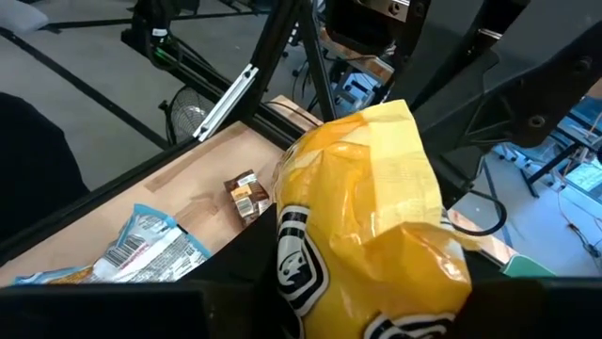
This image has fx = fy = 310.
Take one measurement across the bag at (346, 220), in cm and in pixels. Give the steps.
Actual size ≈ 3.6 cm
Endpoints: (278, 221), (442, 219)
Size in pixels = √((442 - 278)² + (221 - 219)²) = 164 px
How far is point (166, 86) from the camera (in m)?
2.038
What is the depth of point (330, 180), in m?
0.067
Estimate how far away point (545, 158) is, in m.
4.153
